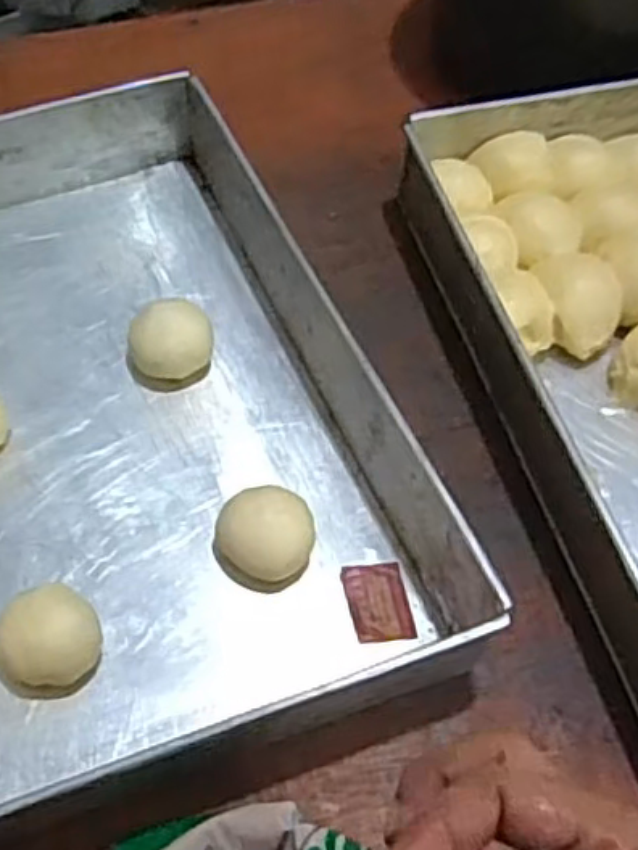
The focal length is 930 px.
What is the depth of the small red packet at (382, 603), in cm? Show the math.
Edges: (367, 564), (389, 642)
Real span ≈ 3.8 cm
Apparent span = √((389 - 367)² + (642 - 564)²) = 81 px
Distance from the camera = focal length × real span / apparent span = 930 × 3.8 / 81 = 43.6 cm
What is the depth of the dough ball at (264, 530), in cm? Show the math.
Edges: (213, 536), (316, 536)
Real span ≈ 5.1 cm
Apparent span = 316 - 213 = 103 px
Distance from the camera = focal length × real span / apparent span = 930 × 5.1 / 103 = 46.0 cm
